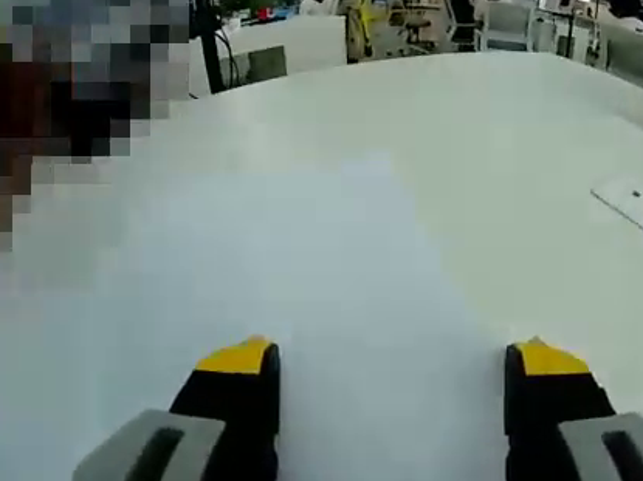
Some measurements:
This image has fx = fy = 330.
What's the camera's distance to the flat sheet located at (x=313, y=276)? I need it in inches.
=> 6.6
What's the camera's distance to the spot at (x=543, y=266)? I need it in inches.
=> 5.6
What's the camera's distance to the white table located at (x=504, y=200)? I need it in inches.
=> 7.4
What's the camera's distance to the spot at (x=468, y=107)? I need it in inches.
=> 12.4
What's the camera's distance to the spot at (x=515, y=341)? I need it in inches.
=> 4.7
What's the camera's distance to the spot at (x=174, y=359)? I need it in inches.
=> 5.4
